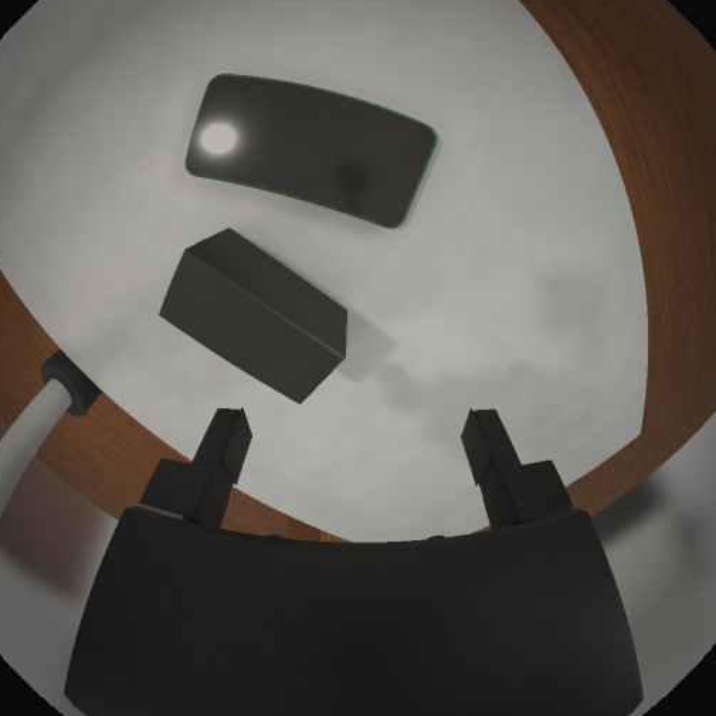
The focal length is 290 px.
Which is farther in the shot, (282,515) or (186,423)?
(282,515)

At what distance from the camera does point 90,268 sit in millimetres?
173

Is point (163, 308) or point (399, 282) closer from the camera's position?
point (163, 308)

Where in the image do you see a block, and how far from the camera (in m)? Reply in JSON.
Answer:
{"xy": [257, 314], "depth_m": 0.140}

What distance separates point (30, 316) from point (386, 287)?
6.636 feet

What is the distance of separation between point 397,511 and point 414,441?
0.17 m

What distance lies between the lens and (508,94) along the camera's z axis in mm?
116

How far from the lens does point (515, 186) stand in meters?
0.15

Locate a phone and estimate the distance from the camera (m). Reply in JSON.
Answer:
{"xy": [311, 146], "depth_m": 0.137}

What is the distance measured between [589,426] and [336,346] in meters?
0.37

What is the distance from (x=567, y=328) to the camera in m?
0.22

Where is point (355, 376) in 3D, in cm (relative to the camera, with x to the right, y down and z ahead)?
(-0.2, 1.5, 24.2)

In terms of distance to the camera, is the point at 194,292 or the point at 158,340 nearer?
the point at 194,292

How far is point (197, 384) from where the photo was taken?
0.25 metres

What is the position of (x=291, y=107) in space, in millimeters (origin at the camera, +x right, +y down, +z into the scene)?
(-38, -145, 121)

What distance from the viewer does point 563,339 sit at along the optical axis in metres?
0.23

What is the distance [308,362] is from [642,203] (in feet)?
4.79

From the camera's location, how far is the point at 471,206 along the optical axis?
0.540ft

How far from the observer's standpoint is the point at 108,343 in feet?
0.72
